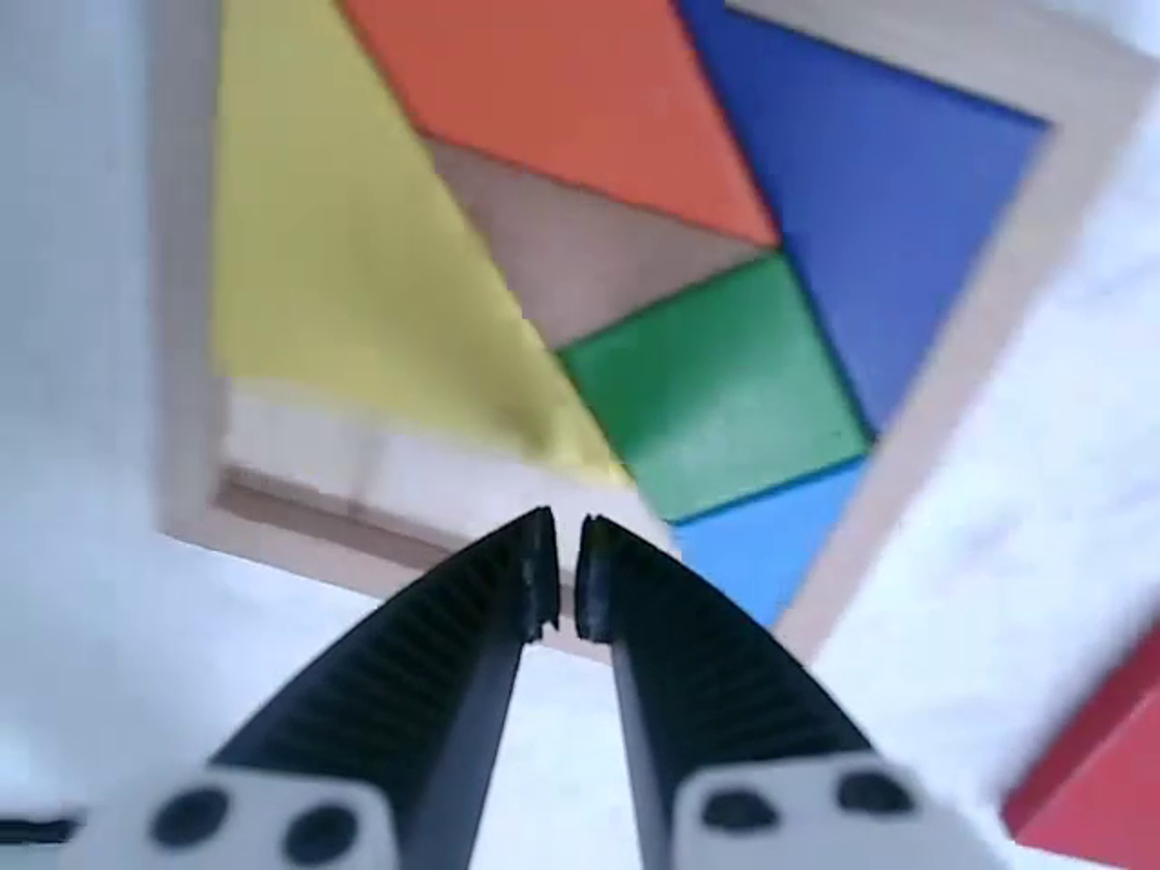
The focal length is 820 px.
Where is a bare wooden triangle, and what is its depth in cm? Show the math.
Location: (571, 254)
Edges: (545, 339), (594, 193)
Span in pixels = √((594 - 545)² + (339 - 193)²) = 154 px
Actual span ≈ 2.5 cm
Distance = focal length · actual span / span in pixels = 820 · 2.5 / 154 = 13.3 cm
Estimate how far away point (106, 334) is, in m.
0.14
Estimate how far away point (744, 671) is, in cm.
9.6
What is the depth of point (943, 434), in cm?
13.5
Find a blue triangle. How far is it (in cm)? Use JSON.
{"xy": [870, 218], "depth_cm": 11.9}
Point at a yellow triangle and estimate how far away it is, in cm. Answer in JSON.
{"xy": [336, 254], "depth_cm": 13.0}
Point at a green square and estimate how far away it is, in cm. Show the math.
Location: (716, 385)
Edges: (614, 449), (827, 348)
Span in pixels = √((827 - 614)² + (449 - 348)²) = 236 px
Actual span ≈ 3.9 cm
Distance = focal length · actual span / span in pixels = 820 · 3.9 / 236 = 13.6 cm
